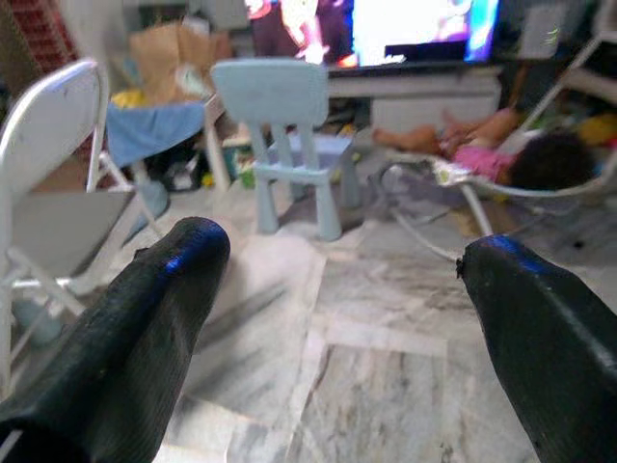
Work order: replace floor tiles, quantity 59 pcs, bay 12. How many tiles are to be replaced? The work order lists 59 pcs.
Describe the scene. Two dark gripper fingers reach over a marble-patterned floor in a cluttered room. A small light blue chair stands in front of a lit screen, with a folding chair on the left. On the right, a figure with dark curly hair and pink clothing lies near a white tubular frame.
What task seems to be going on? No clear task is visible; the open gripper is pointed across the room and holds nothing.
Find the distance between the point at pixel [486, 162] and the camera. No need to be exact. Approximately 111 cm
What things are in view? Light blue chair, folding chair, screen, paper bag, blue cloth, marble-look floor, gripper fingers
